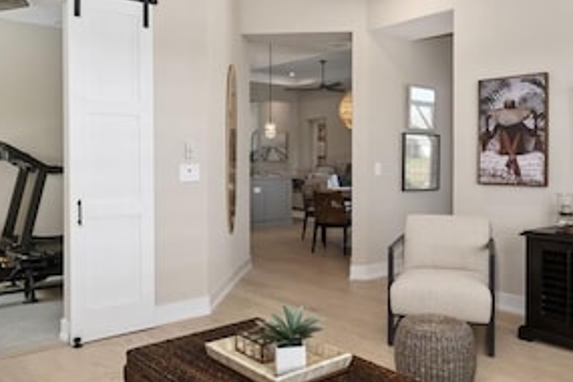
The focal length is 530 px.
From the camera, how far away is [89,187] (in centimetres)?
377

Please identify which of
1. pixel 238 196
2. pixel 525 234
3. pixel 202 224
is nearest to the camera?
pixel 525 234

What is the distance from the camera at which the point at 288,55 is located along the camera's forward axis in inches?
325

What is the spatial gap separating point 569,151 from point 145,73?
3.28 metres

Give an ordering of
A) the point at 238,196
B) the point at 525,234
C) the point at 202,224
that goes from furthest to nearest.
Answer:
the point at 238,196 → the point at 202,224 → the point at 525,234

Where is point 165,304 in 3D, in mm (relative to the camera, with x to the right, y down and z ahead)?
(-944, 884, 4201)

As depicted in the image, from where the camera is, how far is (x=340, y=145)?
11729 mm

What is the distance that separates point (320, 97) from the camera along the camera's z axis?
1210 centimetres

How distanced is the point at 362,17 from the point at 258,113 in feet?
22.3

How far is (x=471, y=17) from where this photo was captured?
4599 millimetres

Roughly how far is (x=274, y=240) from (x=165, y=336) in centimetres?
462

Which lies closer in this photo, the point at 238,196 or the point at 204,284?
the point at 204,284

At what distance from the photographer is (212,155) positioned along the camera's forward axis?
456cm

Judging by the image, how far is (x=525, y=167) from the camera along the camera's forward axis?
166 inches

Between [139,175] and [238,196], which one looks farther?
[238,196]

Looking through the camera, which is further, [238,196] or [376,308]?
[238,196]

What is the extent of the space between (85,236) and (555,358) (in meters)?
3.27

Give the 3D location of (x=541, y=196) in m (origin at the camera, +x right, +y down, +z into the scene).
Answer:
(2.04, 0.03, 4.17)

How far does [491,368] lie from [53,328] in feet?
10.3

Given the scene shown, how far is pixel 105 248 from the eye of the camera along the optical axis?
3852 mm

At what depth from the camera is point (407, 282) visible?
355 cm

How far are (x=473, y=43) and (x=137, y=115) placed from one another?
294 centimetres

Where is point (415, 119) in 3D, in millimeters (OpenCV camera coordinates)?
(1496, -838, 6046)
